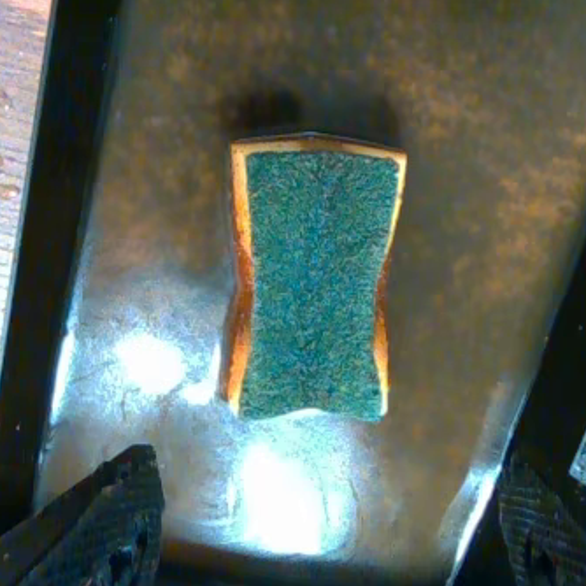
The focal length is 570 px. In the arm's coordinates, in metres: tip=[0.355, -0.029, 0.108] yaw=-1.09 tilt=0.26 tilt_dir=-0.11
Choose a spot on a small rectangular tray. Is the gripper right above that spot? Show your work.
Small rectangular tray: at (541, 71)
Where the gripper would land: (290, 316)
Error right in the picture ≈ 0.089 m
Error up in the picture ≈ 0.078 m
Picture right, in the arm's axes = (cos(yaw), sin(yaw)) = (cos(-1.09), sin(-1.09)) = (0.462, -0.887)
Picture up, in the arm's axes = (-sin(yaw), cos(yaw)) = (0.887, 0.462)
Move = error right × picture right + error up × picture up = 0.089 × (0.462, -0.887) + 0.078 × (0.887, 0.462) = (0.110, -0.043) m
Goal = tip + move = (0.355, -0.029) + (0.110, -0.043) = (0.465, -0.072) m
Length of the move = √(0.110² + (-0.043)²) = 0.118 m
Lined up (within 0.02 m)? 0.118 ≥ 0.02, so no
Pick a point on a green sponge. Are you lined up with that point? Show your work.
Green sponge: at (318, 185)
Where the gripper would land: (290, 316)
Error right in the picture ≈ 0.009 m
Error up in the picture ≈ 0.041 m
Picture right, in the arm's axes = (cos(yaw), sin(yaw)) = (cos(-1.09), sin(-1.09)) = (0.462, -0.887)
Picture up, in the arm's axes = (-sin(yaw), cos(yaw)) = (0.887, 0.462)
Move = error right × picture right + error up × picture up = 0.009 × (0.462, -0.887) + 0.041 × (0.887, 0.462) = (0.041, 0.011) m
Goal = tip + move = (0.355, -0.029) + (0.041, 0.011) = (0.396, -0.018) m
Length of the move = √(0.041² + 0.011²) = 0.042 m
Lined up (within 0.02 m)? 0.042 ≥ 0.02, so no
